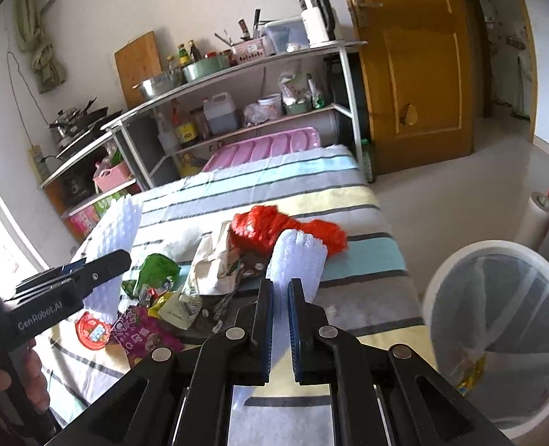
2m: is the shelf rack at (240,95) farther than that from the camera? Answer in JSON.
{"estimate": false}
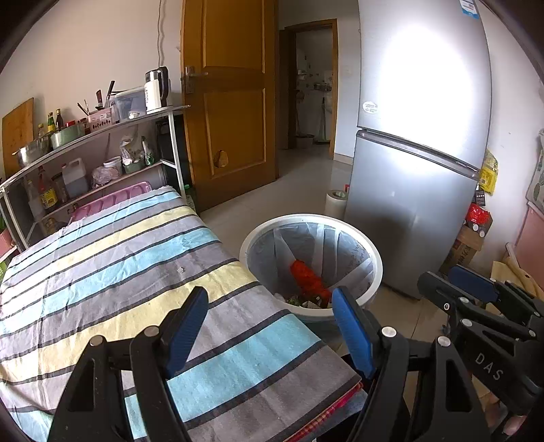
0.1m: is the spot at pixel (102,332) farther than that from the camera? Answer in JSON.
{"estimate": true}
